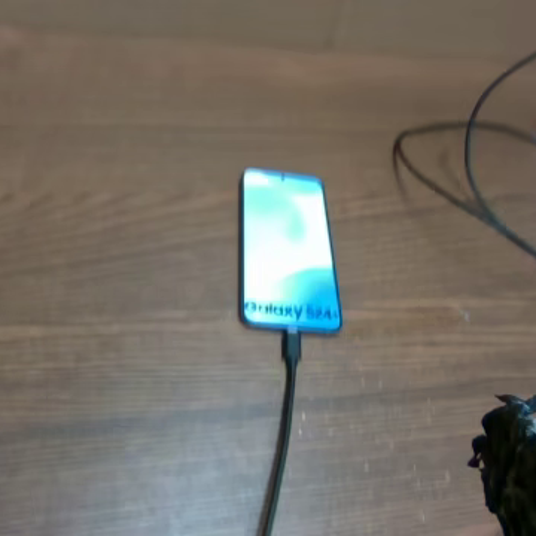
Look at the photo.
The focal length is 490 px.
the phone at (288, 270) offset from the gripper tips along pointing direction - 26.7 cm
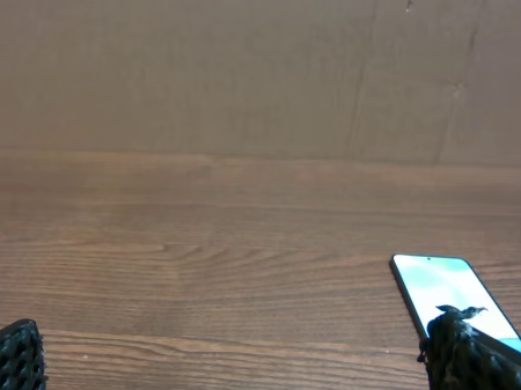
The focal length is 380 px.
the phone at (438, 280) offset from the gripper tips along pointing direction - 21.5 cm
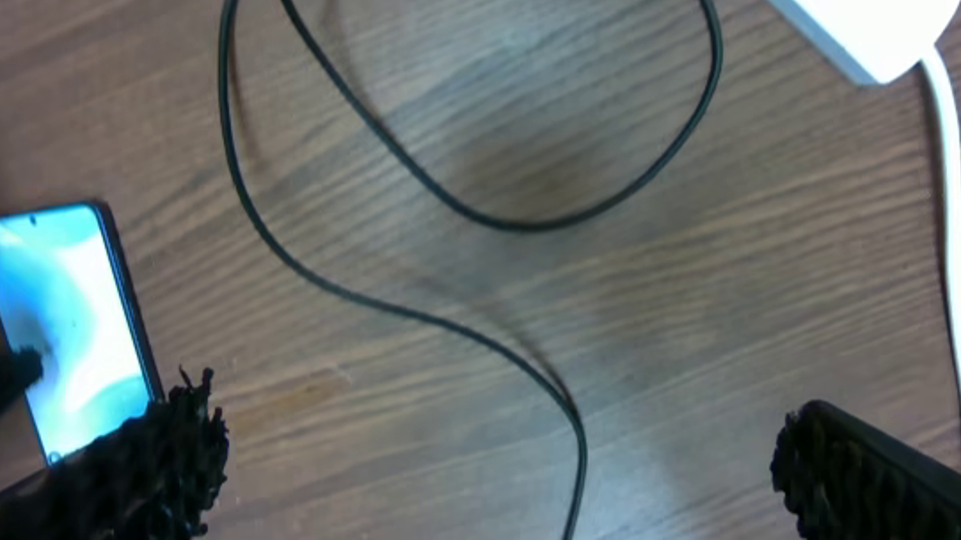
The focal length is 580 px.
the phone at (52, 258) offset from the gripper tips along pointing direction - 20.3 cm
